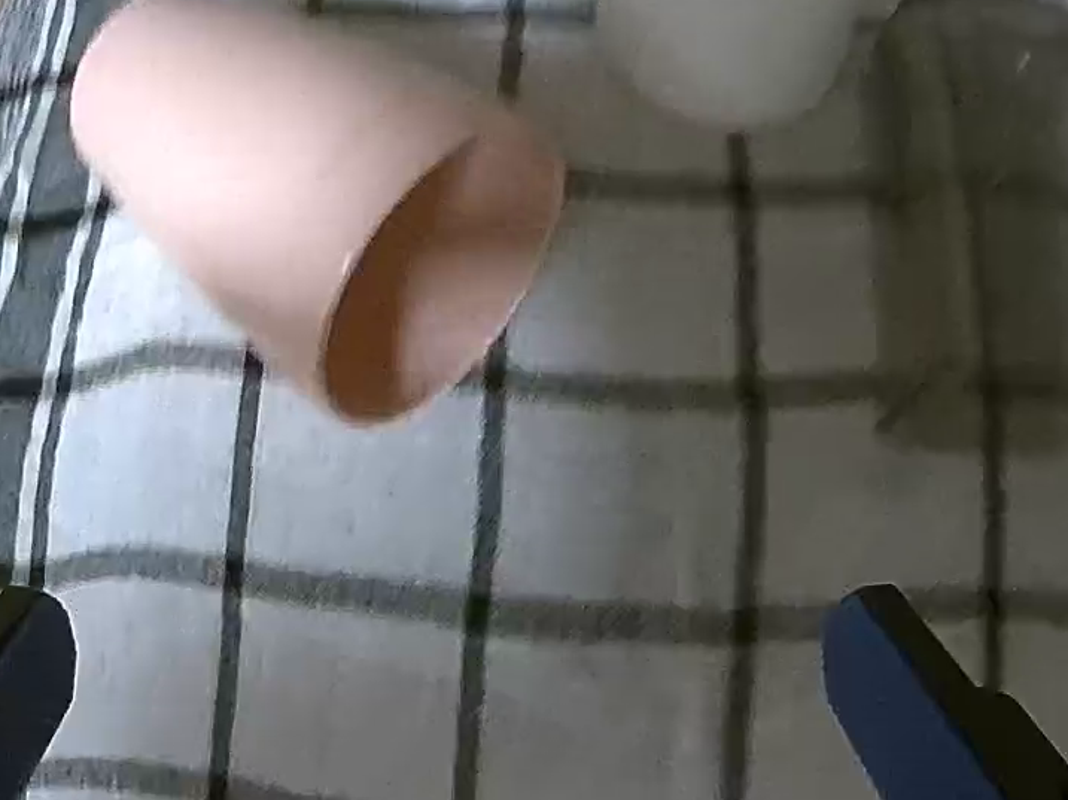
Is the width of the pink cup larger than 3.4 centimeters? True or false?
Answer: True
Identify the direction, left or right, in which the pink cup must move to be horizontally centred in the picture.
Answer: Right
